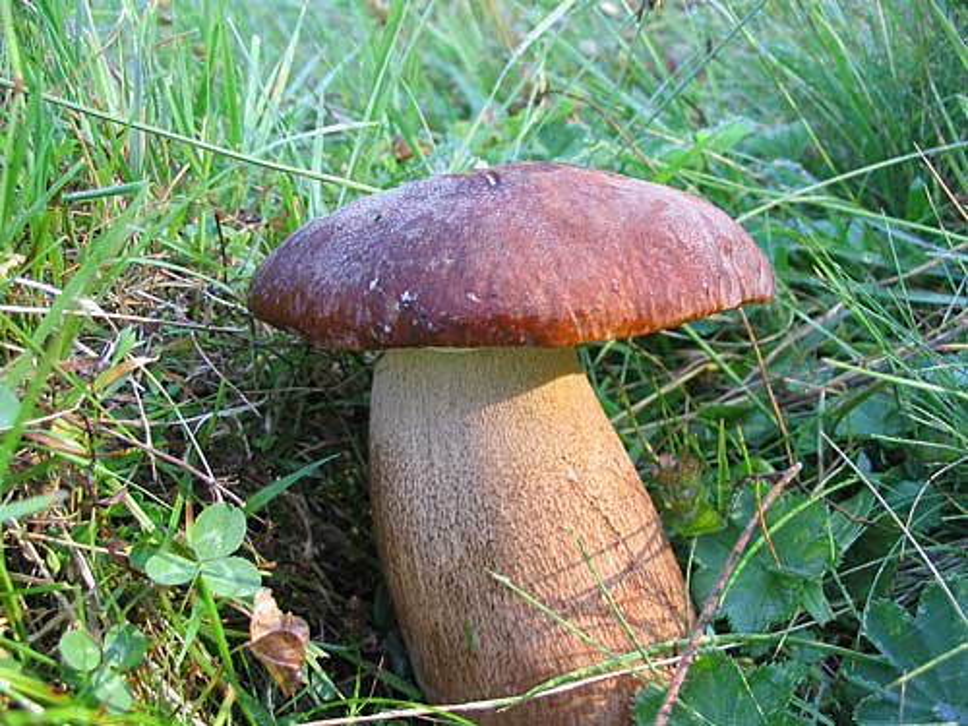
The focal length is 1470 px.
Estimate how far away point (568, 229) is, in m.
0.357
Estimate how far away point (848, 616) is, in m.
0.417
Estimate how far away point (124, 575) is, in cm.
35.6
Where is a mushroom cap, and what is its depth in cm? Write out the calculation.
Position in the image: (510, 264)
Endpoints: (254, 283), (757, 248)
Size in pixels = sqrt((757 - 254)^2 + (283 - 248)^2) = 504 px
Physical size: about 12.3 cm
Distance = focal length * physical size / size in pixels = 1470 * 12.3 / 504 = 35.9 cm
